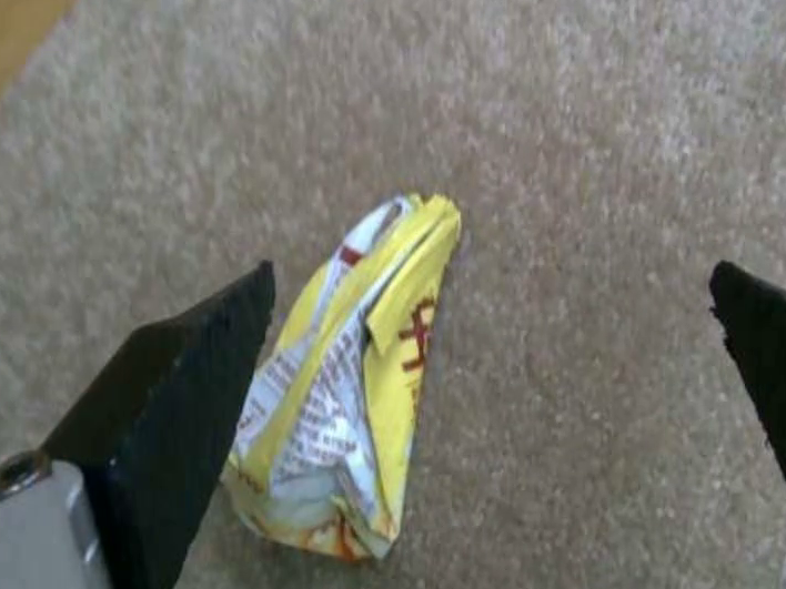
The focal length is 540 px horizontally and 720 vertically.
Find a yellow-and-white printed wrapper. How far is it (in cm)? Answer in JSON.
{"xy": [316, 467], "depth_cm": 15.6}
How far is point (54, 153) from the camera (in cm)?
23.8
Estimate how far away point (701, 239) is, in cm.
19.8
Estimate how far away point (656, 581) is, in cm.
16.8
